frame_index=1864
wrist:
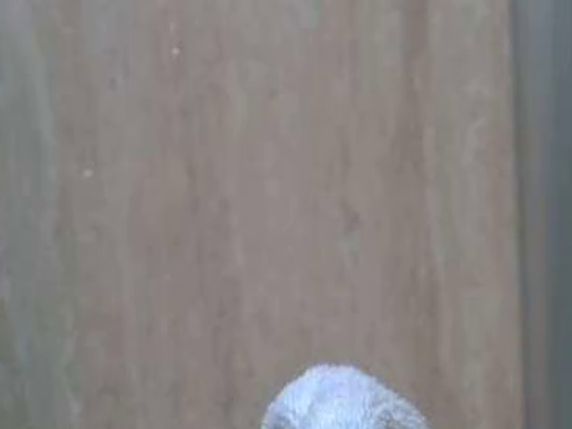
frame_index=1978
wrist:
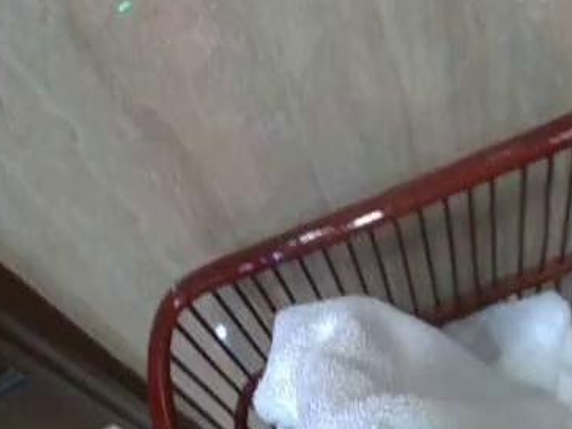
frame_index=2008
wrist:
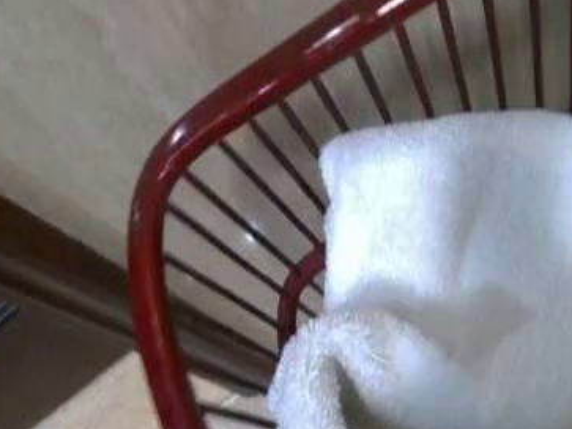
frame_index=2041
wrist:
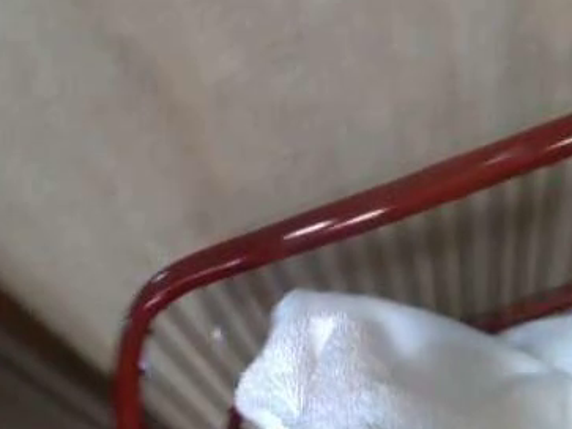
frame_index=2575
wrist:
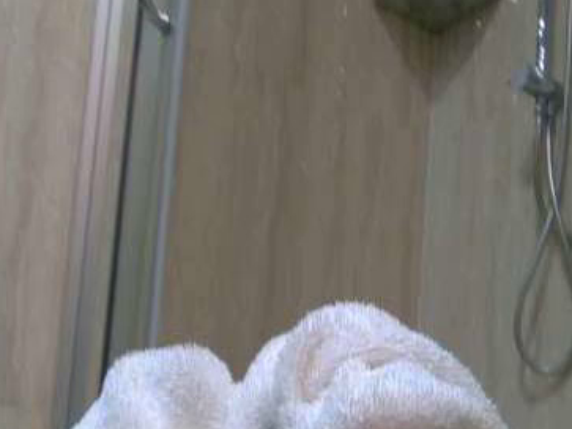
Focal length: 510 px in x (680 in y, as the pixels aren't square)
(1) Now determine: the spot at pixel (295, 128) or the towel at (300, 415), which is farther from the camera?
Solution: the spot at pixel (295, 128)
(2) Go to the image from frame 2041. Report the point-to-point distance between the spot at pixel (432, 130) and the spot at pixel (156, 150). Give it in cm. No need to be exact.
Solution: approximately 17 centimetres
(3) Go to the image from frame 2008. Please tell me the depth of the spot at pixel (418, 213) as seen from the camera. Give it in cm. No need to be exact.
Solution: approximately 22 centimetres
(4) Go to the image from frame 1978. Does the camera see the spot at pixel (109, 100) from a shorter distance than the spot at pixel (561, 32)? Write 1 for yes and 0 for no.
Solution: 1
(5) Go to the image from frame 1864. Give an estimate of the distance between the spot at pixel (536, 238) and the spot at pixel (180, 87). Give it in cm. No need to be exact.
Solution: approximately 28 centimetres
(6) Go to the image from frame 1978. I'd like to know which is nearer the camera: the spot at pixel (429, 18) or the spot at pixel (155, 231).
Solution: the spot at pixel (429, 18)
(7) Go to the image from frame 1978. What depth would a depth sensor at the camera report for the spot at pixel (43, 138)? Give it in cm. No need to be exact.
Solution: approximately 32 centimetres
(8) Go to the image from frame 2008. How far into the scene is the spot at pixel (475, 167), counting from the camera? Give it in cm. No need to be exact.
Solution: approximately 22 centimetres
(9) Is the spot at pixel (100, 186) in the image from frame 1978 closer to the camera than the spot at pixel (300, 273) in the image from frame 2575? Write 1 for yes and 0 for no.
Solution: 1
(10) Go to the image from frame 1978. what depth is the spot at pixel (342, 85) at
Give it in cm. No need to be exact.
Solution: approximately 36 centimetres
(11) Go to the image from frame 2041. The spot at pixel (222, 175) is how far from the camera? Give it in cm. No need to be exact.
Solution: approximately 32 centimetres
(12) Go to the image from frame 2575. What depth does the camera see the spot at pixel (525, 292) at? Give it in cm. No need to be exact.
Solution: approximately 107 centimetres
